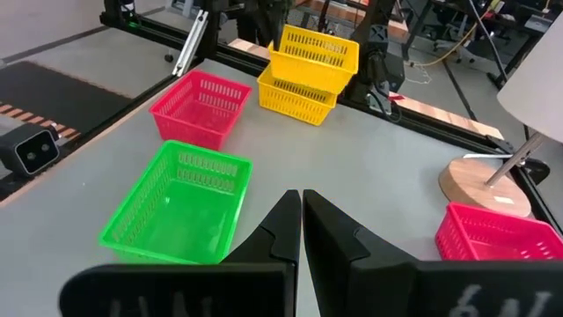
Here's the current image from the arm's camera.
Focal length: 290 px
The picture puts the point at x=21, y=54 at a depth of 1908 mm.
The picture puts the point at x=158, y=215 at a depth of 336 mm.
The picture puts the point at x=193, y=131 at a depth of 395 mm.
The picture puts the point at x=339, y=135 at a depth of 555 mm.
The picture puts the point at x=135, y=225 at a depth of 294 mm.
The picture puts the point at x=183, y=93 at a depth of 475 mm.
